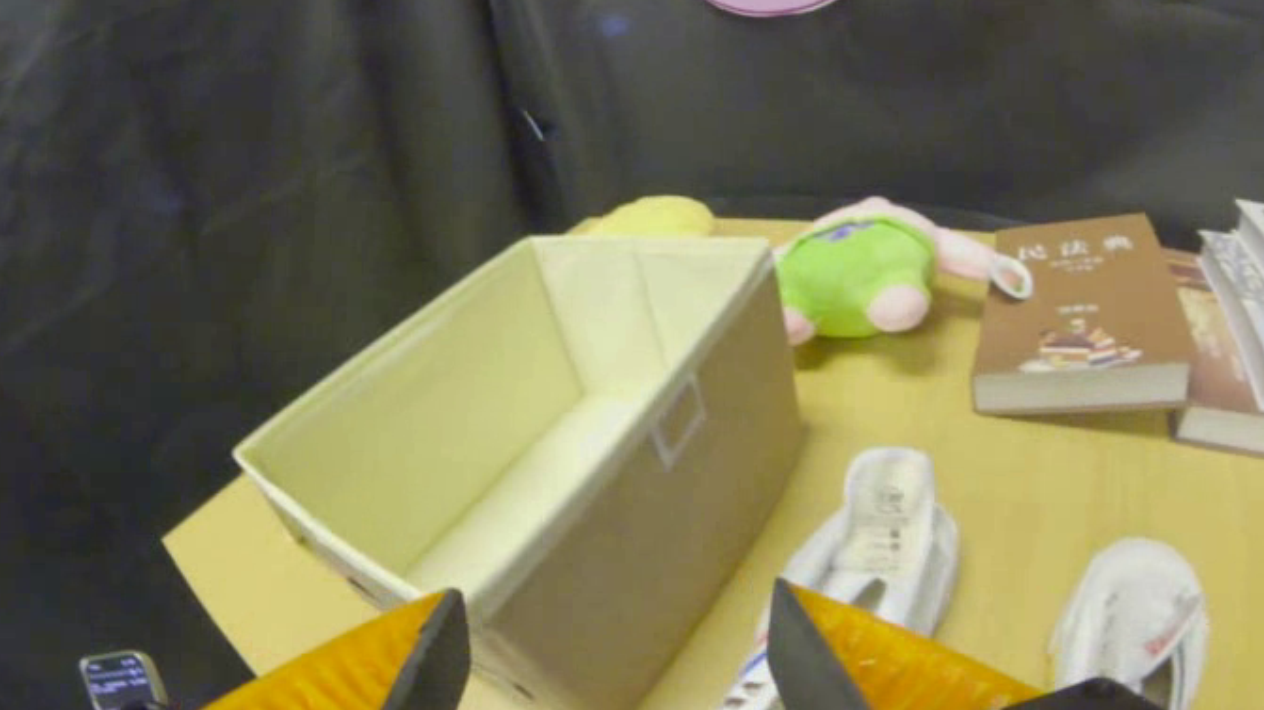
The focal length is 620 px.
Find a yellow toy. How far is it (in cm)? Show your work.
Position in the image: (645, 217)
Edges: (590, 216), (716, 216)
Span in pixels = 716 - 590 = 126 px
Real span ≈ 14.2 cm
Depth = focal length · real span / span in pixels = 620 · 14.2 / 126 = 69.9 cm
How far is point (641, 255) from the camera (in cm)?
37.9
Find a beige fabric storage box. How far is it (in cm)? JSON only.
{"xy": [603, 469], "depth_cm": 21.7}
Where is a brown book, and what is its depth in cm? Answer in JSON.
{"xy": [1080, 319], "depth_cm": 36.8}
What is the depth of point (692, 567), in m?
0.293
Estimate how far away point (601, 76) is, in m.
0.937
